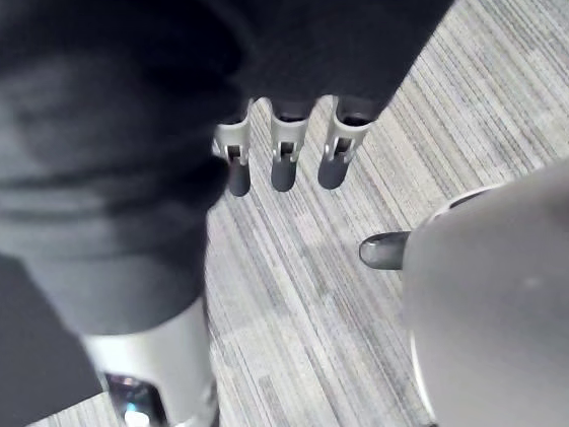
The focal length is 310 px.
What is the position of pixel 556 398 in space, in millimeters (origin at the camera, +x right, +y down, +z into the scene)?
(102, 70, 117)

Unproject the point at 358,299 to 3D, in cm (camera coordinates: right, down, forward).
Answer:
(15.0, 17.5, 62.6)

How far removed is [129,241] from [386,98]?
9.3 cm

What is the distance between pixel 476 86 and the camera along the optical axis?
0.630 m

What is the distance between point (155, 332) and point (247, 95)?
5.7cm

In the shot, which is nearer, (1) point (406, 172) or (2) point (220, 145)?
(2) point (220, 145)

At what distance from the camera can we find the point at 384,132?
66.6cm

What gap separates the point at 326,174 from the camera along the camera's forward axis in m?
0.214

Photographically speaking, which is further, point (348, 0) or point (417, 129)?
point (417, 129)

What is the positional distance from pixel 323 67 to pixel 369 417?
2.235 ft

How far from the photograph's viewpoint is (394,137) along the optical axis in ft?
2.160

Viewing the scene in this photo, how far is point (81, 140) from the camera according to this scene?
0.042 metres

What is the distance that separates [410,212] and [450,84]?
26.7cm

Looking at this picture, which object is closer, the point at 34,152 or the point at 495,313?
the point at 34,152

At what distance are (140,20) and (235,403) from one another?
2.583 feet

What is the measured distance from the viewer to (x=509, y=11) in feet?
2.082

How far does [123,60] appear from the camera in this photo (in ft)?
0.134

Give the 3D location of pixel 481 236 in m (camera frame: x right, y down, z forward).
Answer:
(0.092, 0.011, 0.150)

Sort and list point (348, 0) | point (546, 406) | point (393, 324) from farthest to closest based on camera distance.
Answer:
1. point (393, 324)
2. point (546, 406)
3. point (348, 0)

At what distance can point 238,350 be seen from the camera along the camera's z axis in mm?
692

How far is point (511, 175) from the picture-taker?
0.586 metres

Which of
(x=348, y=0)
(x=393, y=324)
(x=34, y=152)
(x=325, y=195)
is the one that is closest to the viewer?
(x=34, y=152)

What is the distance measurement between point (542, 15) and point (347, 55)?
0.787m
